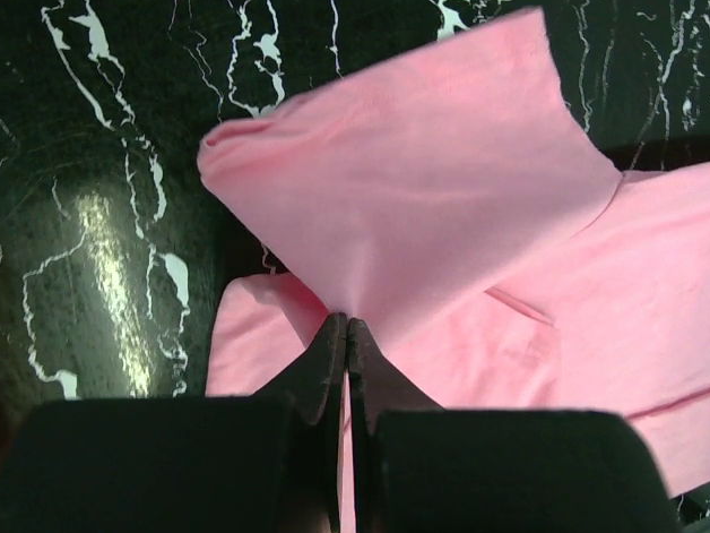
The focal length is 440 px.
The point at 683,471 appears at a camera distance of 0.405 metres.
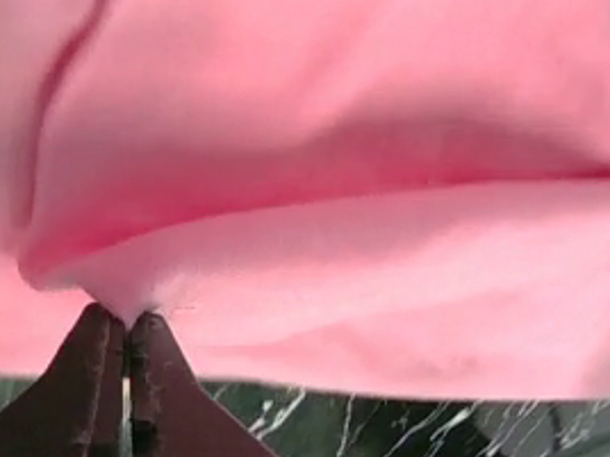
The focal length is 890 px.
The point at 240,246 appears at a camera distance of 0.179 metres.
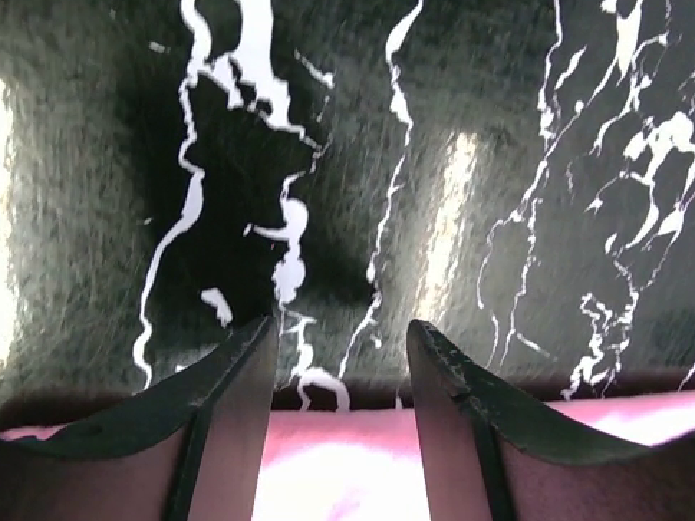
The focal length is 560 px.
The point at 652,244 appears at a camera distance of 0.184 metres.
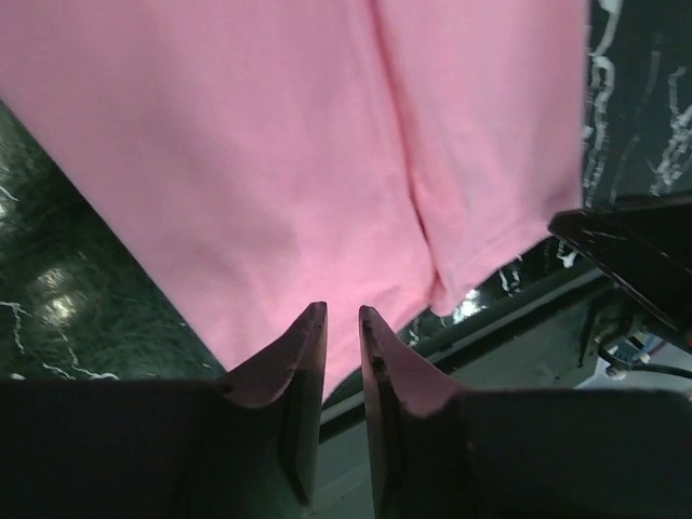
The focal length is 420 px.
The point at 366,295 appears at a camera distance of 0.217 metres.
